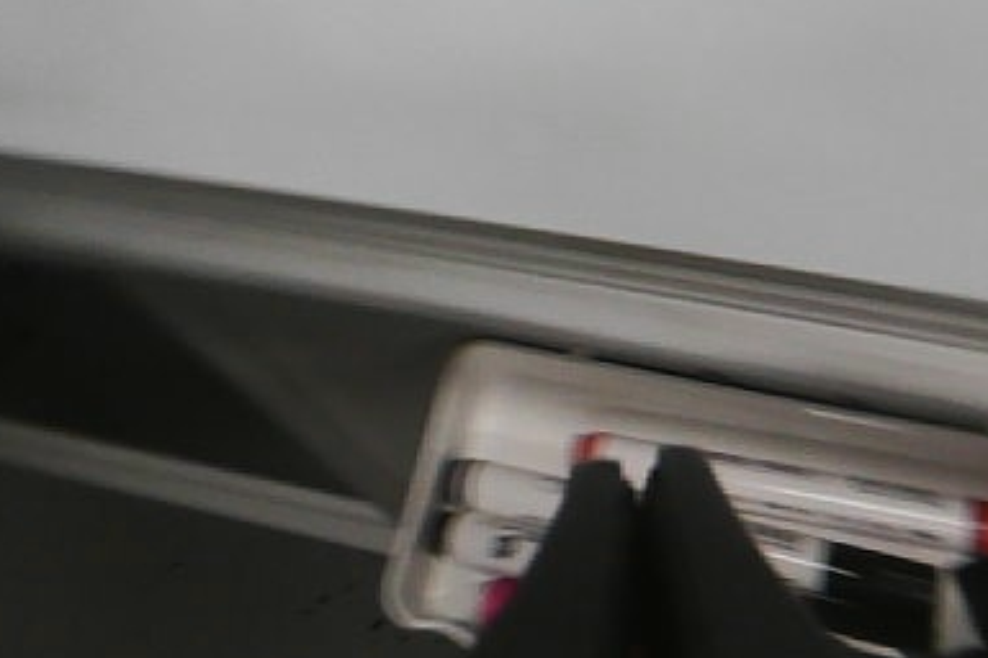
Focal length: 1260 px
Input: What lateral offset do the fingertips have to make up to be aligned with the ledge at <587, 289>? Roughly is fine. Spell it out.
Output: Left one centimetre
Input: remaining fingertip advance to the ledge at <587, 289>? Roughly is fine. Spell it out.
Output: Ten centimetres
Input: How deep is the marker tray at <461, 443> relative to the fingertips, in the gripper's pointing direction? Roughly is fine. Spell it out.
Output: Twenty-three centimetres
